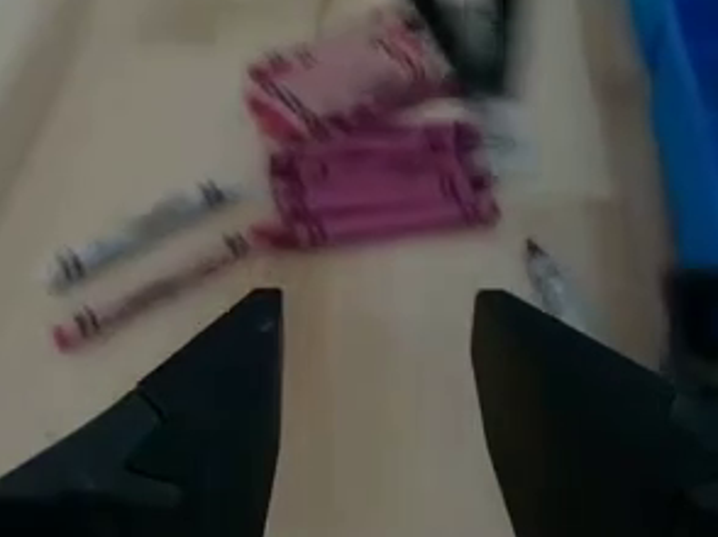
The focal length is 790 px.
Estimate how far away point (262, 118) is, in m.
0.351
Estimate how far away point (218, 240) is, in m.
0.305
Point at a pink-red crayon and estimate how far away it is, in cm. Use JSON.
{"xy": [94, 320], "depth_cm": 27.6}
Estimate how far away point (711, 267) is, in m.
0.231
